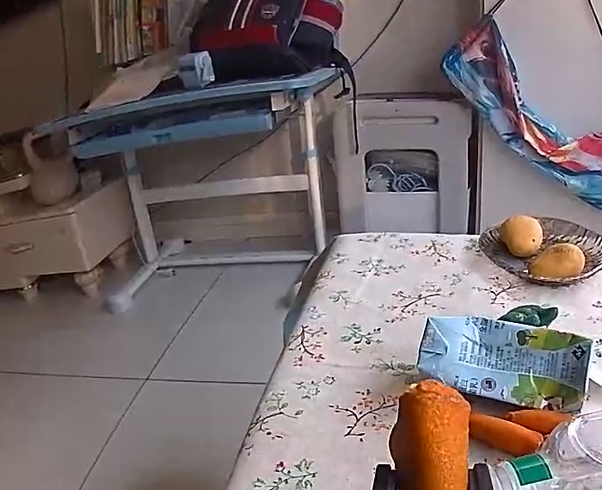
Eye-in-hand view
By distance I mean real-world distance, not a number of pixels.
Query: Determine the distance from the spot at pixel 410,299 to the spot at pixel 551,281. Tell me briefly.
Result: roughly 14.5 cm
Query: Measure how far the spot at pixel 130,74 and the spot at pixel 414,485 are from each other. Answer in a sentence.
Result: That's roughly 146.3 cm.
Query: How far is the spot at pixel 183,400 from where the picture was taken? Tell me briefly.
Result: 110.5 cm, roughly.
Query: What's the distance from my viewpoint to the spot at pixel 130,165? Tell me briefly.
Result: About 161.2 cm.
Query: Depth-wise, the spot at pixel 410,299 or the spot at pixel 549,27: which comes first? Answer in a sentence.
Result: The spot at pixel 410,299 is nearer the lens.
